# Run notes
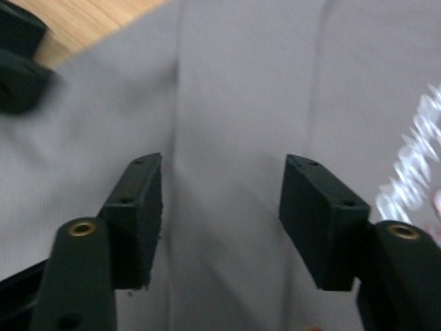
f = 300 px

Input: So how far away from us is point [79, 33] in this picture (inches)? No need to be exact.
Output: ~6 inches
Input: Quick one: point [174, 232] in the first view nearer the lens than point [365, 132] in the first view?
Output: Yes
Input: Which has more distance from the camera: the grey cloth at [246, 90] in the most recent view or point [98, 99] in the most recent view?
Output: The grey cloth at [246, 90] in the most recent view
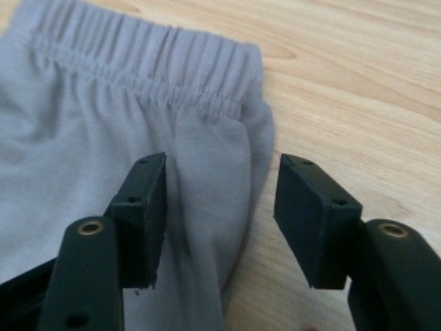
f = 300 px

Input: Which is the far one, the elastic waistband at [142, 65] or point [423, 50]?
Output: Point [423, 50]
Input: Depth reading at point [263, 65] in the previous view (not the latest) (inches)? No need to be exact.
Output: ~6 inches
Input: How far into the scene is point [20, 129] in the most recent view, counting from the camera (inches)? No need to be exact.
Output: ~4 inches
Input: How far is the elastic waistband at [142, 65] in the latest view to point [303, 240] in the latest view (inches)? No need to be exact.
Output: ~4 inches
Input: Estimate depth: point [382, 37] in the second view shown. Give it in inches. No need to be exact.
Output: ~7 inches
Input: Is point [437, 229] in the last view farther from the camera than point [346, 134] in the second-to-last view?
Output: No
